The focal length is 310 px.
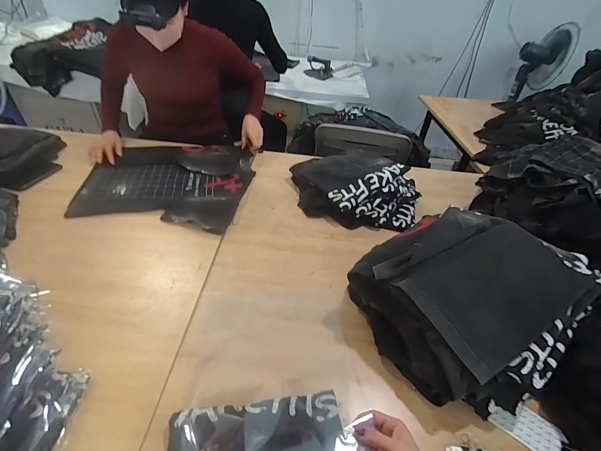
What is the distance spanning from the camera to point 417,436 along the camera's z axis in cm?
52.1

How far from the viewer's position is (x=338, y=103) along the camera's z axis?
5.878 ft

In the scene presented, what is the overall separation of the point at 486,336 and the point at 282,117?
179.3 cm

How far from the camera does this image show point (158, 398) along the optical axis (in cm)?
53.6

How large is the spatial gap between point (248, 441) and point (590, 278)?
63.0 centimetres

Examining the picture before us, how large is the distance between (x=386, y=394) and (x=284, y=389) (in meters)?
0.188

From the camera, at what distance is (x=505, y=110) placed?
65.40 inches

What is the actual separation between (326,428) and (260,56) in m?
2.017

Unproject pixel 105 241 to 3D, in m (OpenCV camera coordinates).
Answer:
(-0.508, 0.042, 0.800)

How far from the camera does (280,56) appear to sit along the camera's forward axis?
4.820 ft

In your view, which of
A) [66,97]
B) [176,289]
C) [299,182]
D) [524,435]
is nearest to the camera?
[524,435]

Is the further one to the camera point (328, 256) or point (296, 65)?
point (296, 65)

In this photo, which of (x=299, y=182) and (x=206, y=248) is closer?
(x=206, y=248)

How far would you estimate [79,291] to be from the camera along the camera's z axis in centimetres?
66.9

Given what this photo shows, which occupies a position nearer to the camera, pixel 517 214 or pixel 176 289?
pixel 176 289

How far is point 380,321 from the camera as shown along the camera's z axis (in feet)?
1.917

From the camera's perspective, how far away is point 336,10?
2049 millimetres

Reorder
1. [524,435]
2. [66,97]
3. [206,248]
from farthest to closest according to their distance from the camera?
1. [66,97]
2. [206,248]
3. [524,435]

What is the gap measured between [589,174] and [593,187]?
33mm

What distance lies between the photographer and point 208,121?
3.983 ft

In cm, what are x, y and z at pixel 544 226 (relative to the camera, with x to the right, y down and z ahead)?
(62.1, 0.2, 78.0)

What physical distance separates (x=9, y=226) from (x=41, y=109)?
1.669 meters

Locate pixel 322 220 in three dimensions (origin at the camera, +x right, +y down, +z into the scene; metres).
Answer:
(0.064, -0.016, 0.912)
